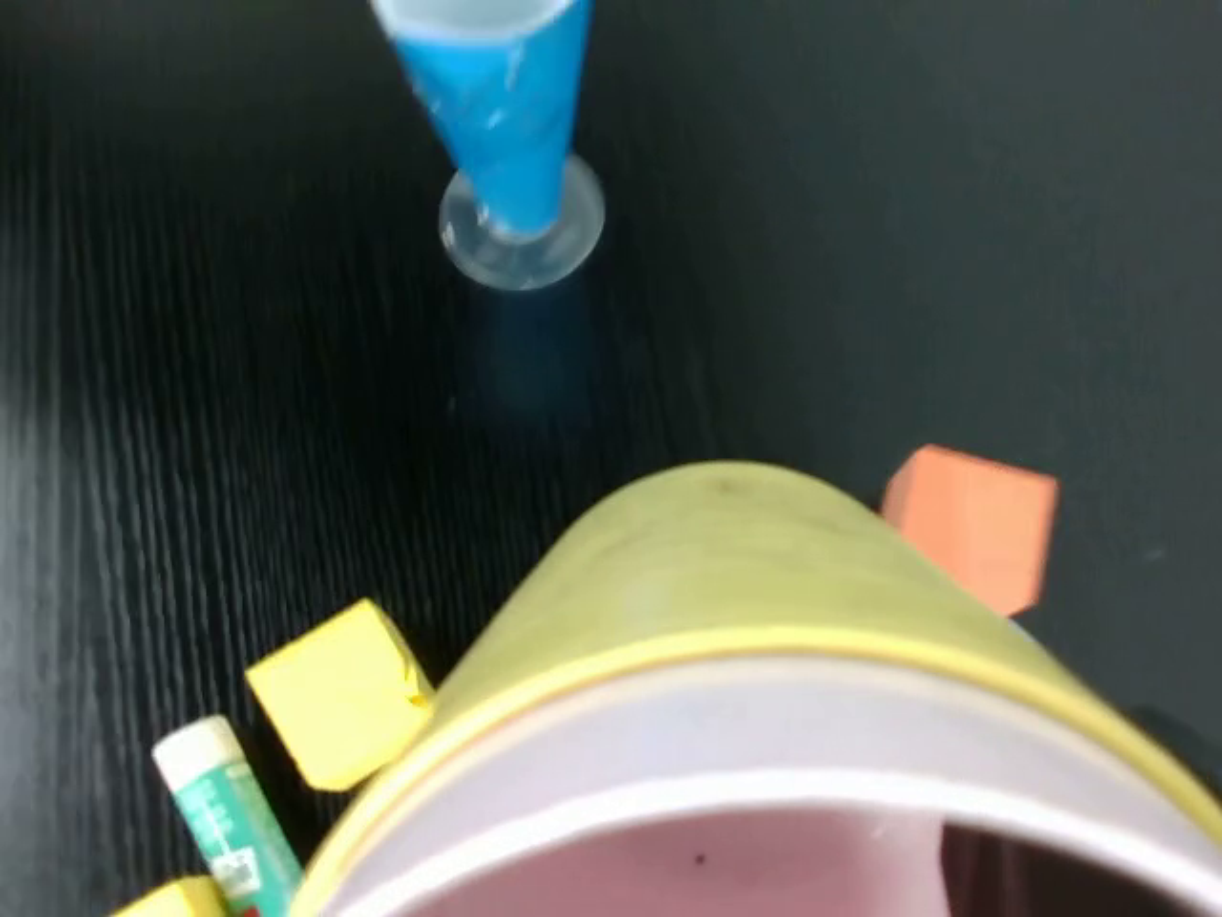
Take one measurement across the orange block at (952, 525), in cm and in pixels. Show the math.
True size ≈ 4.3 cm
Endpoints: (882, 506), (1046, 551)
Apparent size = sqrt((1046 - 882)^2 + (551 - 506)^2) = 170 px
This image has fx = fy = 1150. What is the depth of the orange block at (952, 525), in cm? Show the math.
Distance from the camera = focal length * true size / apparent size = 1150 * 4.3 / 170 = 29.1 cm
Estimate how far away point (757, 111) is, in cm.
36.9
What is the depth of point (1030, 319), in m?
0.347
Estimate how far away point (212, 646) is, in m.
0.316
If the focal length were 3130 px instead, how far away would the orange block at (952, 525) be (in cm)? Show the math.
Distance from the camera = focal length * true size / apparent size = 3130 * 4.3 / 170 = 79.2 cm
